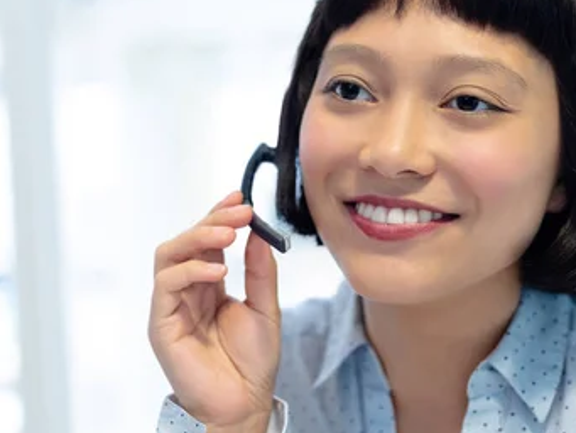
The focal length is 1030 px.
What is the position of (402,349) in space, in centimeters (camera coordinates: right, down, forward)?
(13, 15, 118)

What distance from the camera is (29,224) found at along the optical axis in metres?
1.92

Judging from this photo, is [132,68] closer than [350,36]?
No

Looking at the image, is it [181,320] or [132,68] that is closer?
[181,320]

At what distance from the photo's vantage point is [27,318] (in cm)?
194

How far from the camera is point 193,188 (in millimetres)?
2506

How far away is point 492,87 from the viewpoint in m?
1.01

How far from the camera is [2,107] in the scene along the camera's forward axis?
6.21ft

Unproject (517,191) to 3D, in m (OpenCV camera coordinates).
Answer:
(0.23, -0.02, 1.03)

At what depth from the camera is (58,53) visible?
1957mm

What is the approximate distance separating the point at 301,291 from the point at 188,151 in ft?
1.43

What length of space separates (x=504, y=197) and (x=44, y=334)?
3.87ft

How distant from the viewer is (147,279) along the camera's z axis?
97.2 inches

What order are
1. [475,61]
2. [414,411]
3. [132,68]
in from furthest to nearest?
[132,68] → [414,411] → [475,61]

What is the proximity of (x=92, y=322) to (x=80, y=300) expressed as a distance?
0.16 metres

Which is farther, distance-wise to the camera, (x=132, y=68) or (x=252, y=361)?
(x=132, y=68)

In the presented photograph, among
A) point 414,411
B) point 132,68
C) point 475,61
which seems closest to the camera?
point 475,61

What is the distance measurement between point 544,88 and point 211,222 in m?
0.37

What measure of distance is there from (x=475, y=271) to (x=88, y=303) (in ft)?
4.30

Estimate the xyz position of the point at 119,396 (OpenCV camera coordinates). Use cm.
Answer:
(-39, 42, 241)

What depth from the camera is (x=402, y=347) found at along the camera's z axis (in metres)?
1.18

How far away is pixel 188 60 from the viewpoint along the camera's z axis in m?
2.59

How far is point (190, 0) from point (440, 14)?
1610 mm
